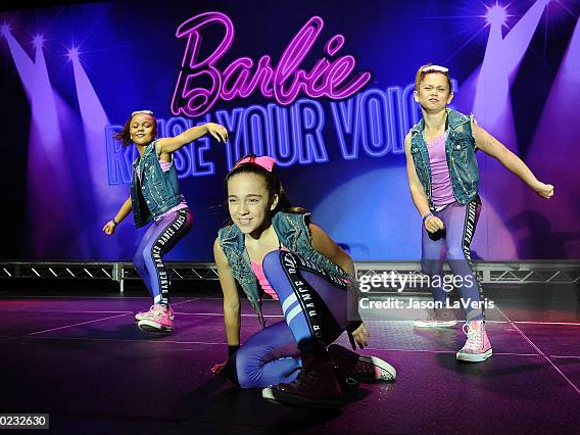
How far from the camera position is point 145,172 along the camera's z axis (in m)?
3.69

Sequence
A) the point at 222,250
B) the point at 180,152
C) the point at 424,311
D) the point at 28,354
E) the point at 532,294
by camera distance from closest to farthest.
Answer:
the point at 222,250
the point at 28,354
the point at 424,311
the point at 532,294
the point at 180,152

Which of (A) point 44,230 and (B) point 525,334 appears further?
(A) point 44,230

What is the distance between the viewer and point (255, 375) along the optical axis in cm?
198

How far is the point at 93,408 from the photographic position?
1.81m

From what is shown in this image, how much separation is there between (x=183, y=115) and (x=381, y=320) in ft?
12.5

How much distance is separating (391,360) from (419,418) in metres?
0.85

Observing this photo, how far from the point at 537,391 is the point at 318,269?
2.83ft

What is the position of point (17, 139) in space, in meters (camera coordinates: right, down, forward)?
(-3.43, -0.99, 7.31)

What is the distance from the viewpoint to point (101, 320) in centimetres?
403

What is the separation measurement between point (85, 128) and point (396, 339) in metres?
5.29

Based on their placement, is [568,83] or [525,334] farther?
[568,83]

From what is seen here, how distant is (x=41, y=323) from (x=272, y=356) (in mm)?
2446

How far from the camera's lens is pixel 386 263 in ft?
17.8

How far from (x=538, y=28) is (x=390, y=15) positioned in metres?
1.47

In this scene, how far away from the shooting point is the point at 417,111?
5.95m

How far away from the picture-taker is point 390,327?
3.55 metres

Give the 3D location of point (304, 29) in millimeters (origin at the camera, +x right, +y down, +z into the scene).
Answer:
(161, -2049, 6293)

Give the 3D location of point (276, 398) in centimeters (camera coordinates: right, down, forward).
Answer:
(-4, 53, 168)

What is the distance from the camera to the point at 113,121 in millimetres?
6949

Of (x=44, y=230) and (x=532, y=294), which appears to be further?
(x=44, y=230)

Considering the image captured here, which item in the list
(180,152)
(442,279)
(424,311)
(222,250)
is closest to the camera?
(222,250)

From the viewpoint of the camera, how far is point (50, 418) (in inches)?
67.5
